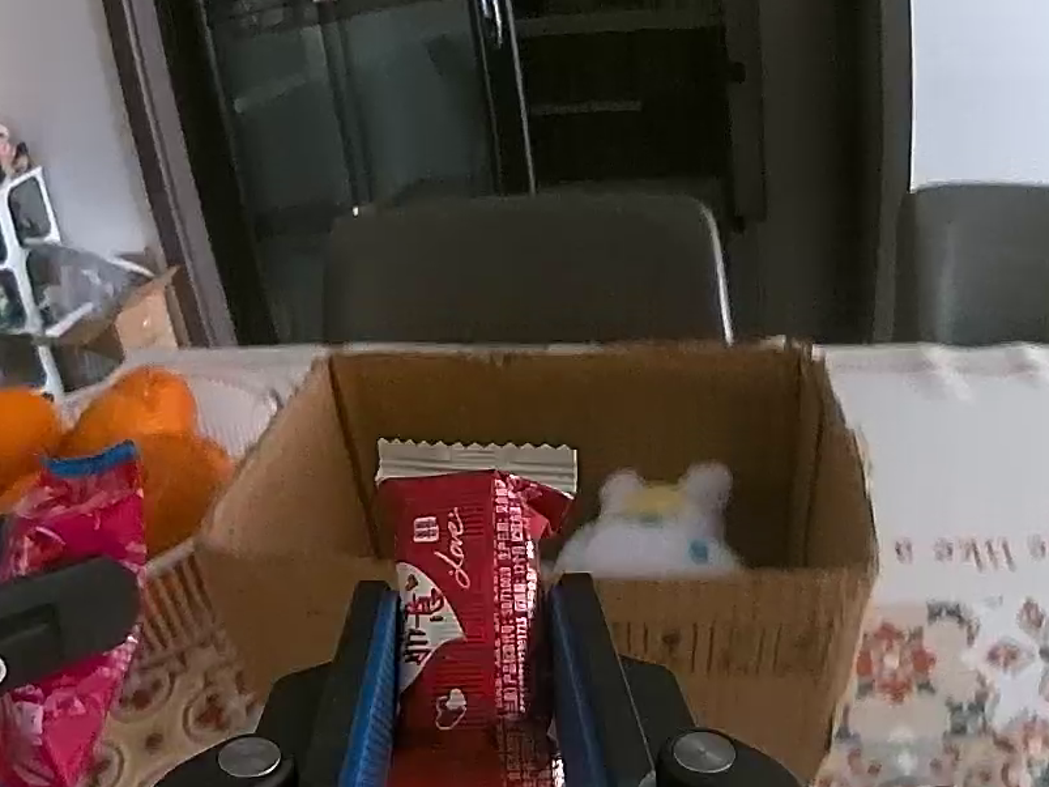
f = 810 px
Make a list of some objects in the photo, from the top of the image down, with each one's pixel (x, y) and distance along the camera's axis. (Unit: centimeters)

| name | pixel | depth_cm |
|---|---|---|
| dark gray chair | [568, 266] | 68.4 |
| brown cardboard box | [146, 318] | 171.9 |
| orange fruit | [145, 400] | 46.4 |
| orange fruit | [182, 473] | 40.0 |
| white plush toy | [642, 527] | 33.2 |
| brown cardboard box | [763, 654] | 23.2 |

